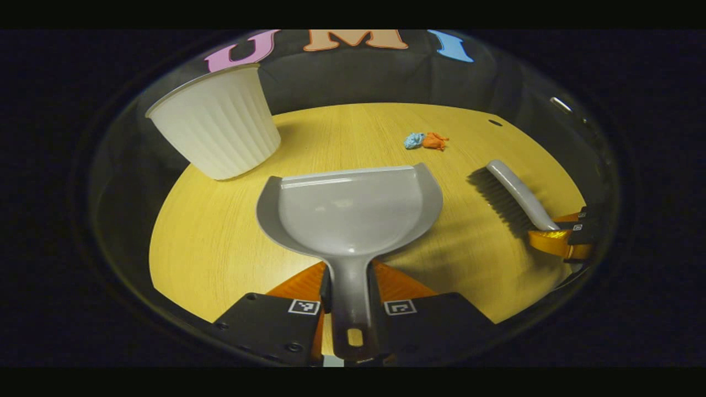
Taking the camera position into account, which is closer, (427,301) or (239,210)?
(427,301)

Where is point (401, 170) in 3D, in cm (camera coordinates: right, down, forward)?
(5.9, -4.1, 20.4)

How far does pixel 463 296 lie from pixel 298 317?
0.083 m

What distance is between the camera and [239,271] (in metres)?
0.143

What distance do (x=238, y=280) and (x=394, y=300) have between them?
15.8 centimetres

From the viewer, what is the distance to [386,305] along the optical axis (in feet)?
0.228

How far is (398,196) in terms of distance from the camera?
0.617 ft

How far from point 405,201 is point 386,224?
1.47 inches

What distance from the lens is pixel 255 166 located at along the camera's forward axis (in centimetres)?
24.7

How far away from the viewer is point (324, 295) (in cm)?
8.6

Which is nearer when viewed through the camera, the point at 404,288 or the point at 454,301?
the point at 454,301

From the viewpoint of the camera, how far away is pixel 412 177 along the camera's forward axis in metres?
0.199

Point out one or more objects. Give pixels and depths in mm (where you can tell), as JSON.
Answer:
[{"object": "garbage bin", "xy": [218, 124]}, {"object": "dustpan", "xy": [351, 209], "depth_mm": 184}]

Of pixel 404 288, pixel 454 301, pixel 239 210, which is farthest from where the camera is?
pixel 239 210

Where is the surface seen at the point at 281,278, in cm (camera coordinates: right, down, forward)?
(-6.8, 8.5, 14.1)

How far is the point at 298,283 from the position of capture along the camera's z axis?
9.6 centimetres

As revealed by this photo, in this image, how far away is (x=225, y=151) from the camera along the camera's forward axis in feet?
0.625

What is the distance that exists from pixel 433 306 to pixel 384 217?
118 mm
